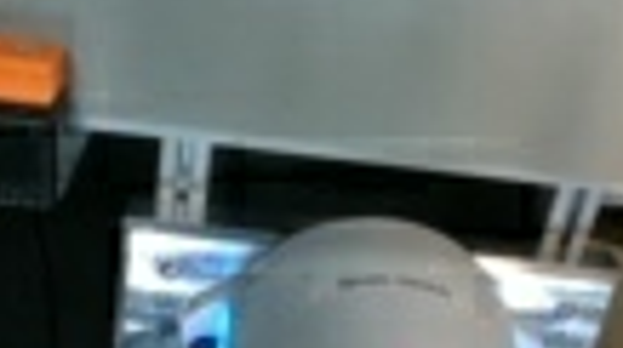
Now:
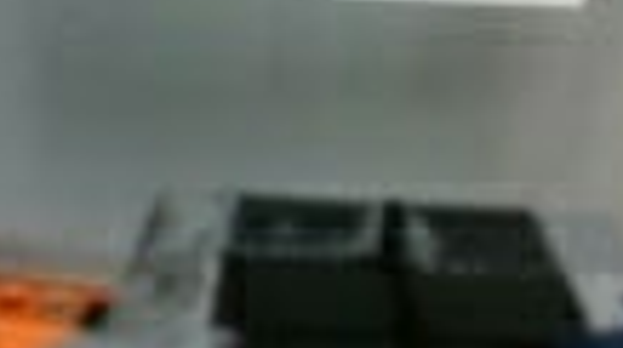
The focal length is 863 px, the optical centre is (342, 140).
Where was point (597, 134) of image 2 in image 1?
out of view
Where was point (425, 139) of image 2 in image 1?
out of view
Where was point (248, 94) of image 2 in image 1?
out of view
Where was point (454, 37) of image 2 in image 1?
out of view
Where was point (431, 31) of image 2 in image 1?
out of view
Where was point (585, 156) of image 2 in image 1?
out of view
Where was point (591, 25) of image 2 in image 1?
out of view
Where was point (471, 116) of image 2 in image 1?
out of view
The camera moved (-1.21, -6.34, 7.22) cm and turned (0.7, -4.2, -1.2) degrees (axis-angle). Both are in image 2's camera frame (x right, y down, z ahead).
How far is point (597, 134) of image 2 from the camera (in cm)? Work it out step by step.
In image 1: out of view, so can't triangulate
Depth by eye ≈ 18.2 cm
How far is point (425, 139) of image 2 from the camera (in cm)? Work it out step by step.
In image 1: out of view, so can't triangulate
Depth by eye ≈ 18.4 cm
